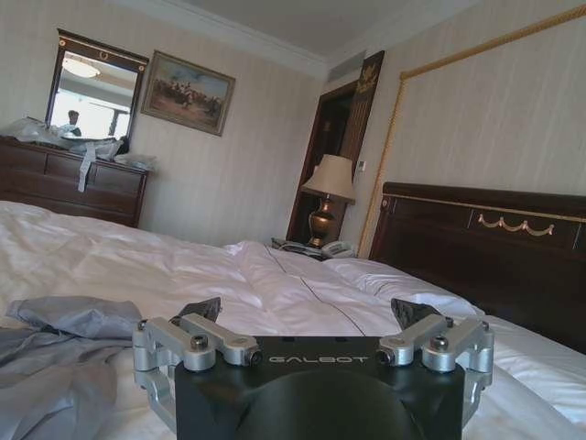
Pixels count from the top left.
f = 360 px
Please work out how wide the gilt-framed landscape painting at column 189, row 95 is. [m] ~0.794 m
